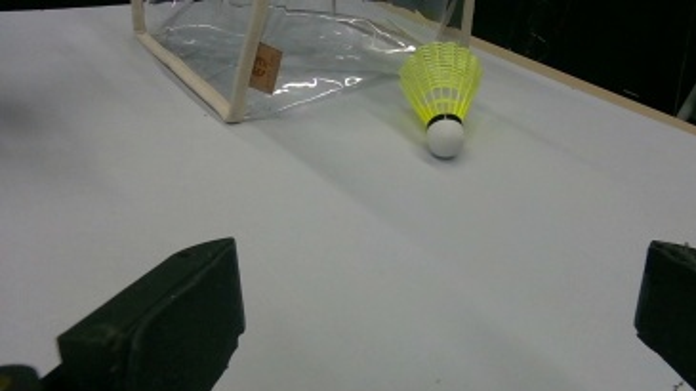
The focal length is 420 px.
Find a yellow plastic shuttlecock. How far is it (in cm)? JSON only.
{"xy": [441, 71], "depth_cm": 29.8}
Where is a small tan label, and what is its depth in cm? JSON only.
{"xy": [267, 56], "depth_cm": 28.4}
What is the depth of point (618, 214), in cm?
27.0
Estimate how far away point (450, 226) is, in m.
0.24
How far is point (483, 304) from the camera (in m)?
0.20
